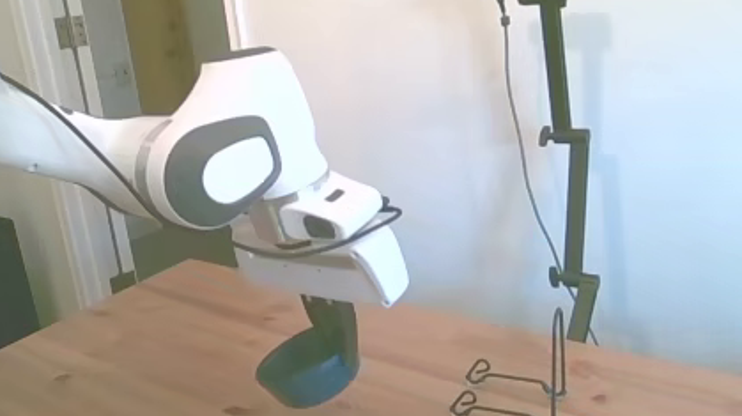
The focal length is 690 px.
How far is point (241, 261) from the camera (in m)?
0.747
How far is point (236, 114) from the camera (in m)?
0.585
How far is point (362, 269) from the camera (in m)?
0.629
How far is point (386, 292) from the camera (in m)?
0.623
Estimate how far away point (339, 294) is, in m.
0.667
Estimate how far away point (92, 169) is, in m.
0.625
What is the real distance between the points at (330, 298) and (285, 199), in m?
0.126
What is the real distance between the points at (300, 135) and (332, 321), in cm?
20.6
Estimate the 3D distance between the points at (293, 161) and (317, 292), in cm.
14.6
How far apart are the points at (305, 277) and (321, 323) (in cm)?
6.3
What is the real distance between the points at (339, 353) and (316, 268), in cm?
11.2
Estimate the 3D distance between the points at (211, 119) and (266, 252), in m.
0.193
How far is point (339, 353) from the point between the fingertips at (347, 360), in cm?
2.2
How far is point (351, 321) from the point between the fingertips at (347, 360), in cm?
5.2
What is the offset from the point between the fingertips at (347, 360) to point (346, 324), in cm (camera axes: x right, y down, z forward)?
-0.4, -4.4, -3.1
